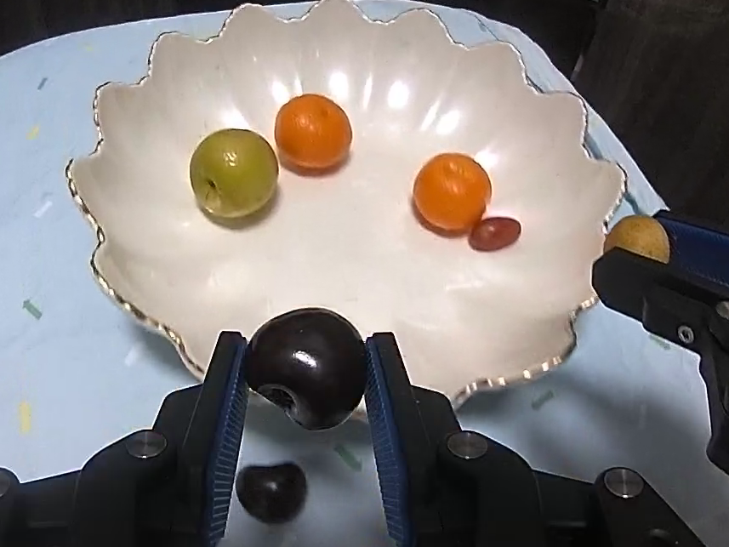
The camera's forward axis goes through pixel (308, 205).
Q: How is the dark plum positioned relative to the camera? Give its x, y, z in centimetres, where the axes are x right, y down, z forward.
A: (0.1, 3.5, 10.6)
